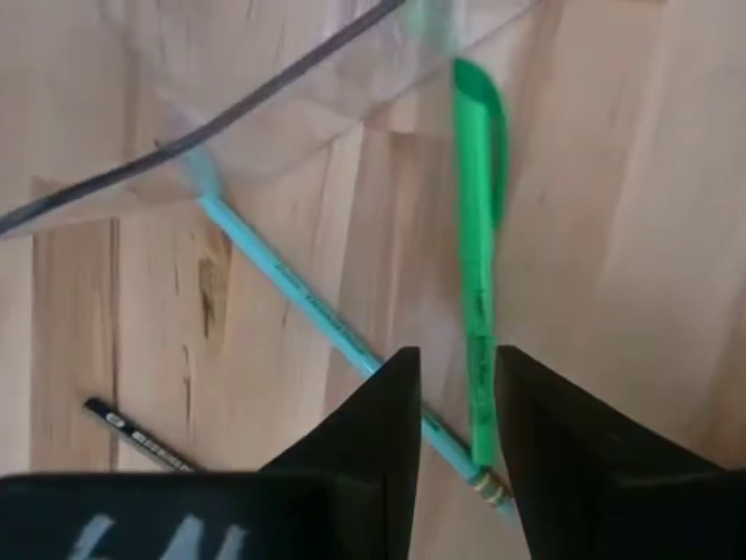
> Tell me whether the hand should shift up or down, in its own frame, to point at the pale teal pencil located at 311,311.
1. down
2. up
1.
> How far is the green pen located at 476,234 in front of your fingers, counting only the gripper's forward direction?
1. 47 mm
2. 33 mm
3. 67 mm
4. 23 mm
3.
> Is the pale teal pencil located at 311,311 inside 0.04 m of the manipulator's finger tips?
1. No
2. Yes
1.
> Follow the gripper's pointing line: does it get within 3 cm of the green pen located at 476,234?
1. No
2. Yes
2.
